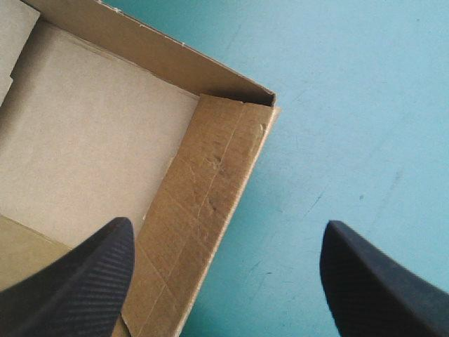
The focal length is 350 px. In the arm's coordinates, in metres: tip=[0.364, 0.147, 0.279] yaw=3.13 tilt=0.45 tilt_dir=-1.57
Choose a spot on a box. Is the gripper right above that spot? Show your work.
Box: at (123, 123)
Going straight down, the gripper lands at: (225, 207)
Offset right in the picture ≈ -0.092 m
Offset up in the picture ≈ 0.073 m
Picture right, in the arm's axes = (cos(yaw), sin(yaw)) = (cos(3.13), sin(3.13)) = (-1.000, 0.012)
Picture up, in the arm's axes = (-sin(yaw), cos(yaw)) = (-0.012, -1.000)
Move = offset right * picture right + offset up * picture up = -0.092 * (-1.000, 0.012) + 0.073 * (-0.012, -1.000) = (0.091, -0.074) m
Target = tip + move = (0.364, 0.147) + (0.091, -0.074) = (0.455, 0.073) m
Length of the move = sqrt(0.091^2 + (-0.074)^2) = 0.117 m
Lined up (within 0.02 m)? 0.117 >= 0.02, so no
